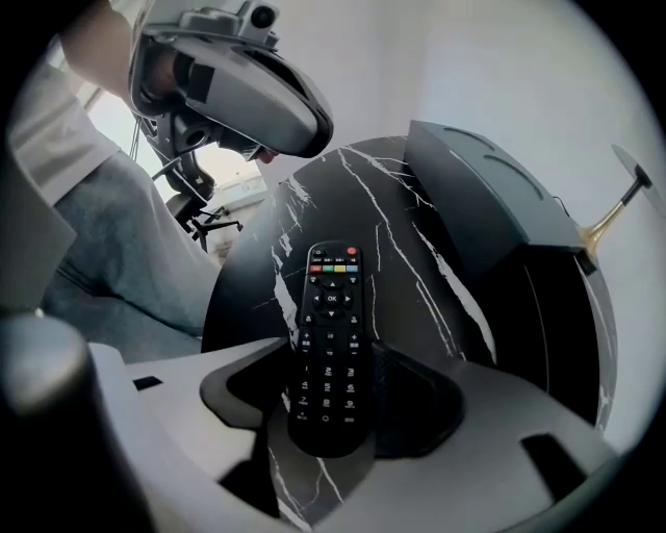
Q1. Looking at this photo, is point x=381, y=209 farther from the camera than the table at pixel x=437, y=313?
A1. Yes.

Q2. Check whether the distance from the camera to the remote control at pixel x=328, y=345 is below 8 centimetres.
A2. No.

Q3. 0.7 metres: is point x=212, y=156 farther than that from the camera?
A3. Yes.

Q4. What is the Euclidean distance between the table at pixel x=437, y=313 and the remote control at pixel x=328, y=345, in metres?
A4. 0.088 metres.

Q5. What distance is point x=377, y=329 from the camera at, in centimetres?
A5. 11.0 centimetres.

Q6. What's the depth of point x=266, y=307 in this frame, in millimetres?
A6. 127 millimetres.

